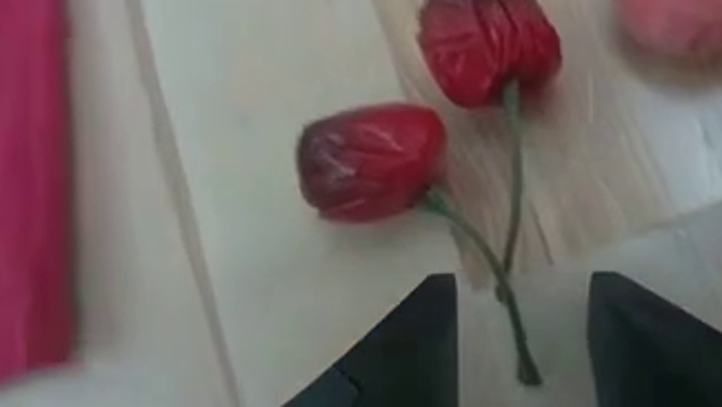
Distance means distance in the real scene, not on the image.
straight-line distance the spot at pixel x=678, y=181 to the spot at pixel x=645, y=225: 0.01 metres
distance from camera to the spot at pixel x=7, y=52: 0.15 metres
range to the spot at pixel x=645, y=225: 0.11 metres
